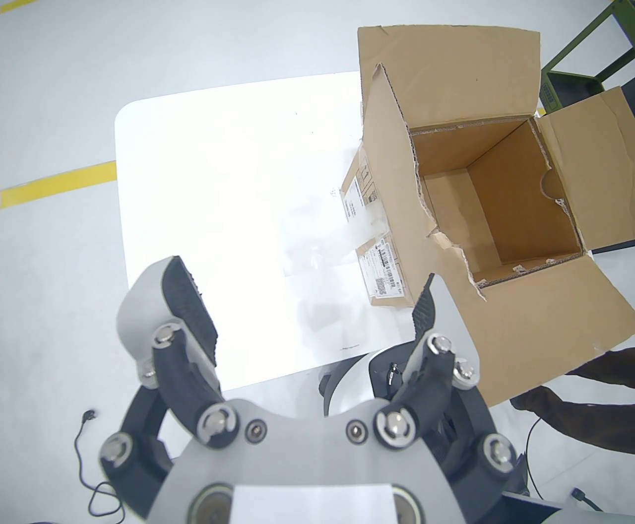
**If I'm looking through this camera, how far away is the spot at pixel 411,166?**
19.6 centimeters.

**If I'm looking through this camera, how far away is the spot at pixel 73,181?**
101.4 centimeters.

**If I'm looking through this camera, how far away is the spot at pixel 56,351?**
92.6 centimeters.

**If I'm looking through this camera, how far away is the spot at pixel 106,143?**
105.4 centimeters.

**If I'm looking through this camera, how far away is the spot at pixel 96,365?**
94.1 centimeters.

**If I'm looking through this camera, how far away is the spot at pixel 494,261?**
47.8 centimeters.

